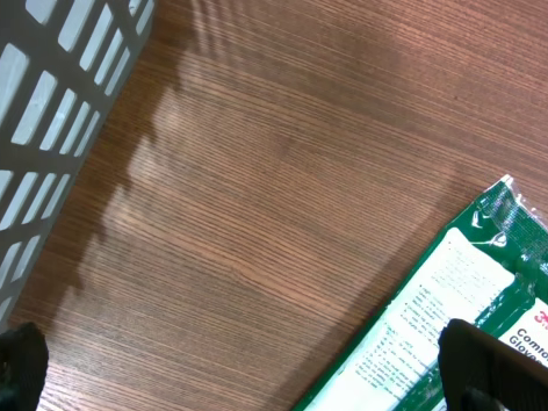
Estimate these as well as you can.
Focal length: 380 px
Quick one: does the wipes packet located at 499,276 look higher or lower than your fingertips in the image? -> higher
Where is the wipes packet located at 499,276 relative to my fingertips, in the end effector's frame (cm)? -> right by 17.0cm / down by 7.6cm / forward by 13.2cm
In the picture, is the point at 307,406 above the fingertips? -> nope
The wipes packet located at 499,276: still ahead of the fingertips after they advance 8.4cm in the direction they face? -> yep
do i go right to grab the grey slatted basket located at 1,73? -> nope
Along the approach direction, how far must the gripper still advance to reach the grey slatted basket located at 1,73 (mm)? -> 37mm
